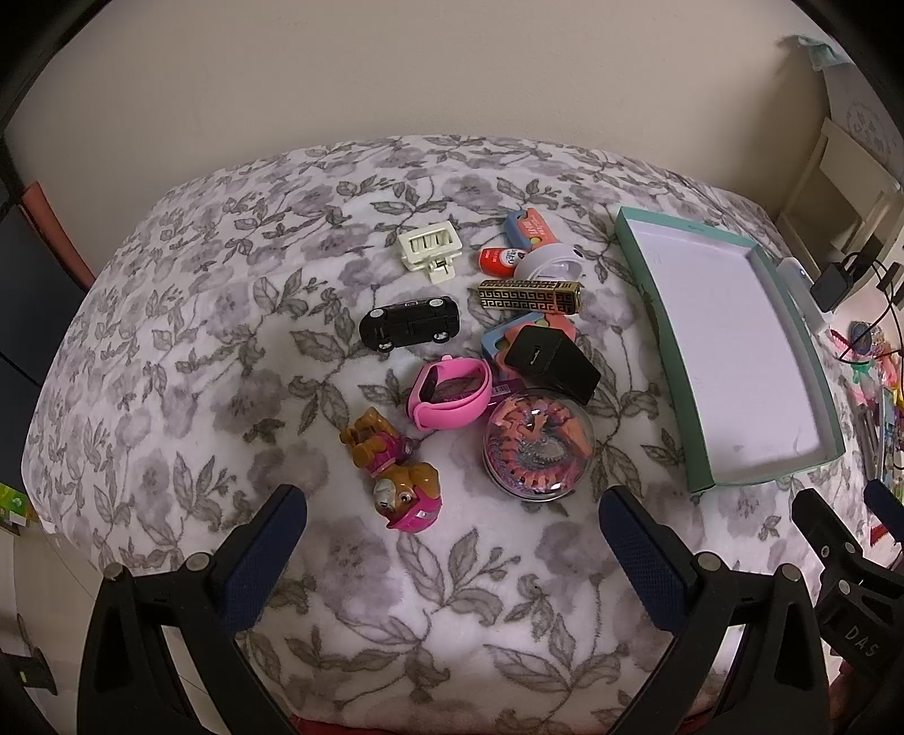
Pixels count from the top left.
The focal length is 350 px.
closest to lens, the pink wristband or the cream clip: the pink wristband
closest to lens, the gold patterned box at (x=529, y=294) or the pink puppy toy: the pink puppy toy
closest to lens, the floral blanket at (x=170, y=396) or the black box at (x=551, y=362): the black box
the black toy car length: 7.5 centimetres
